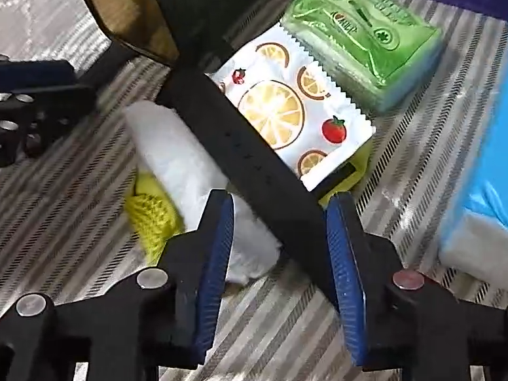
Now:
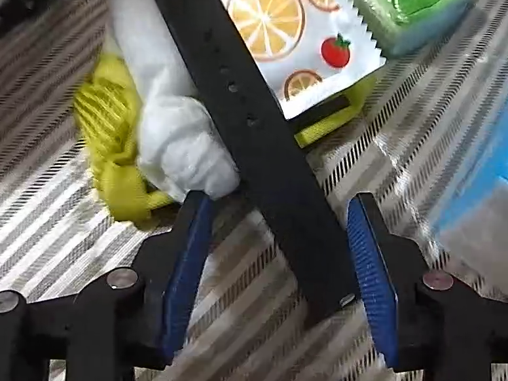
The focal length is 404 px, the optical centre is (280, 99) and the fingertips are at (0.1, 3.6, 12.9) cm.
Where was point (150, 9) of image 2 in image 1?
[172, 124]
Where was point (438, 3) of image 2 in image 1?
[411, 58]
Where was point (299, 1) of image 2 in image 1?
[297, 96]
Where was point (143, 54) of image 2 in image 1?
[174, 165]
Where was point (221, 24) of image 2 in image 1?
[236, 123]
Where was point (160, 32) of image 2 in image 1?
[185, 141]
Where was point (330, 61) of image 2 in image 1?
[331, 139]
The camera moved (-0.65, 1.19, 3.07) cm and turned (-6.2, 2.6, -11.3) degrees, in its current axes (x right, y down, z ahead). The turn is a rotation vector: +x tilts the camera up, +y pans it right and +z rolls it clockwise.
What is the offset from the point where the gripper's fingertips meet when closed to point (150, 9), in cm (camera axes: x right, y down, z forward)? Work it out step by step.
In image 1: (172, 124)
Lens distortion: too large to triangulate
Depth by eye: about 12.3 cm
Right of the camera: about -4.2 cm
Down from the camera: about -2.9 cm
Offset = (right, down, depth) - fingertips = (-4.2, -2.9, 12.3) - (0.1, 3.6, 12.9) = (-4.3, -6.5, -0.6) cm
Is that point where the fingertips would close? no
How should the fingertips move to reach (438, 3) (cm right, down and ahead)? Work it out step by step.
In image 1: (411, 58)
Lens distortion: too large to triangulate
Depth by eye: about 15.3 cm
Right of the camera: about 6.5 cm
Down from the camera: about -3.9 cm
Offset = (right, down, depth) - fingertips = (6.5, -3.9, 15.3) - (0.1, 3.6, 12.9) = (6.4, -7.5, 2.4) cm
Is that point where the fingertips would close? no
